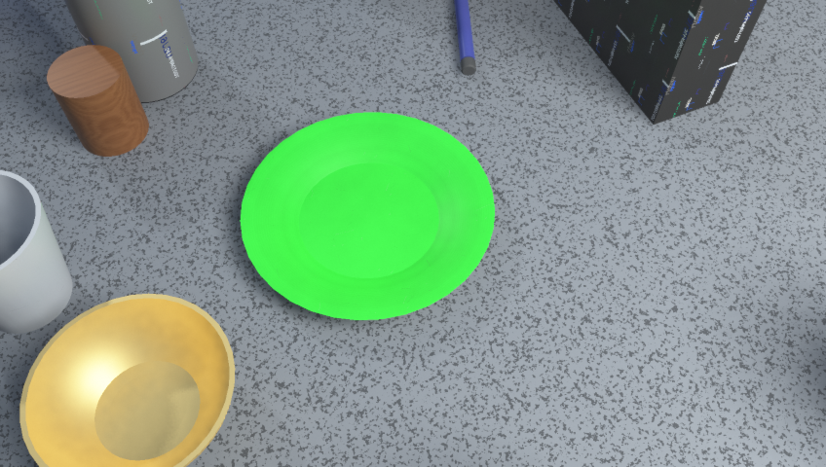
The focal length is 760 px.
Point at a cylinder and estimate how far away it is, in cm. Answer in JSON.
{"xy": [98, 99], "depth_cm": 51.1}
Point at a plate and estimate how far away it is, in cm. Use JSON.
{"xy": [367, 216], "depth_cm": 52.1}
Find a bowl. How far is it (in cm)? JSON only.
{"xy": [129, 386], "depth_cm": 45.4}
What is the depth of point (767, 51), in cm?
61.4
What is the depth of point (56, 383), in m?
0.435
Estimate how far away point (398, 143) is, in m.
0.548
